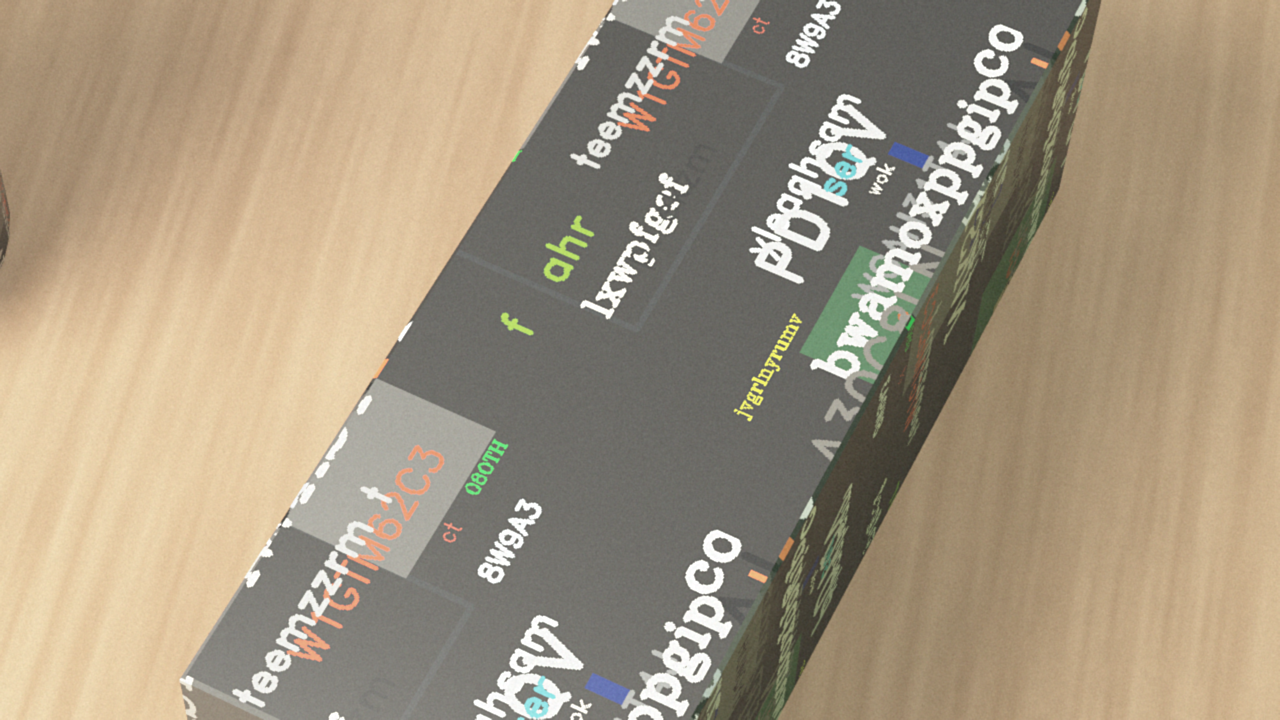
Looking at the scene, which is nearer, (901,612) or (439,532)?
(439,532)

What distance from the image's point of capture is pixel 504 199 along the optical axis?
0.573 metres

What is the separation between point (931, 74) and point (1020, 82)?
0.015 metres

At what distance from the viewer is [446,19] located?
683mm

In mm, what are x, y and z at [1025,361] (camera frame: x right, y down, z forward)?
(73, 0, 644)

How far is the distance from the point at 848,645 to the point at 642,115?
0.104 meters

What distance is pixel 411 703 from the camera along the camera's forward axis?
52.3cm

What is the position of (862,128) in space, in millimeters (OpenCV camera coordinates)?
(38, -39, 583)

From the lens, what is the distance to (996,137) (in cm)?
58.2

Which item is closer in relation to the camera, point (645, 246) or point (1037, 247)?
point (645, 246)

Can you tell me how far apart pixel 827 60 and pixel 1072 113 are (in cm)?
6.8

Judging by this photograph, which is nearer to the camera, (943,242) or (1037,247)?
(943,242)

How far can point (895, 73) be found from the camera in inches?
23.20

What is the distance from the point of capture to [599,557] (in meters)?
0.537

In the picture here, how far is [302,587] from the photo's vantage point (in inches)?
20.99

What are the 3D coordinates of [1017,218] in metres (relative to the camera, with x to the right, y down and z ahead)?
(0.069, -0.026, 0.627)

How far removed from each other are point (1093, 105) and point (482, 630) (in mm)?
207

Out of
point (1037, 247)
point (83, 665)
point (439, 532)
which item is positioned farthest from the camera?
point (1037, 247)

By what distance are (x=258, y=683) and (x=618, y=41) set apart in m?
0.136

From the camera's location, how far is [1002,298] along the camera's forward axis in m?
0.651

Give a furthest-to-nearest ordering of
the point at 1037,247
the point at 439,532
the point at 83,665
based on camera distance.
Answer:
the point at 1037,247 → the point at 83,665 → the point at 439,532

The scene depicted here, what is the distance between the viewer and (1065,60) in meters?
0.603

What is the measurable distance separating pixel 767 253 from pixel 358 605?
9.3cm
